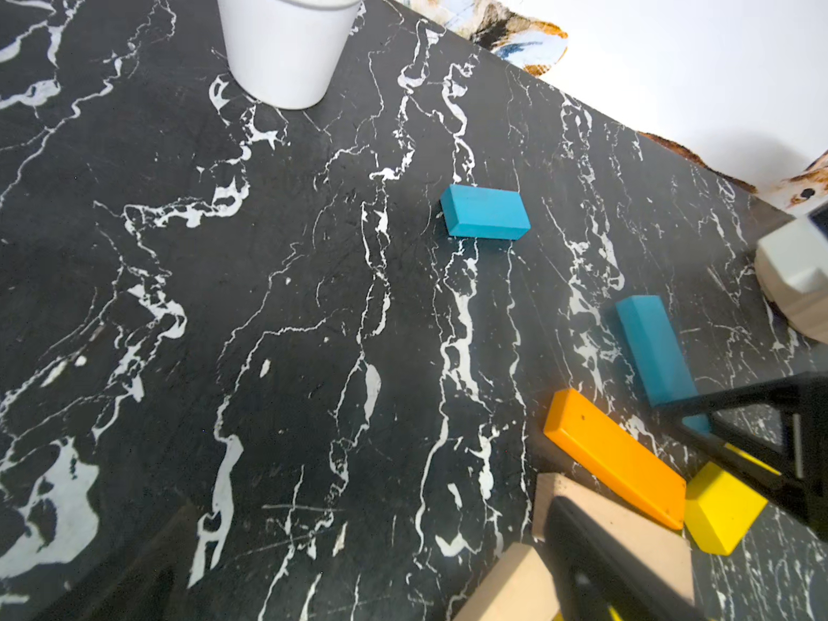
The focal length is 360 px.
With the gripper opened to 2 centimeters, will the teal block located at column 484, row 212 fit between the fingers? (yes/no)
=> no
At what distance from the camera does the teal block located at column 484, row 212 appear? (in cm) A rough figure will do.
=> 24 centimeters
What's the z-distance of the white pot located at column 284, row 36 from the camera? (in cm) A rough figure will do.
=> 19 centimeters
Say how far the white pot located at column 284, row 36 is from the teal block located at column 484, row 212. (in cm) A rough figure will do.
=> 15 centimeters
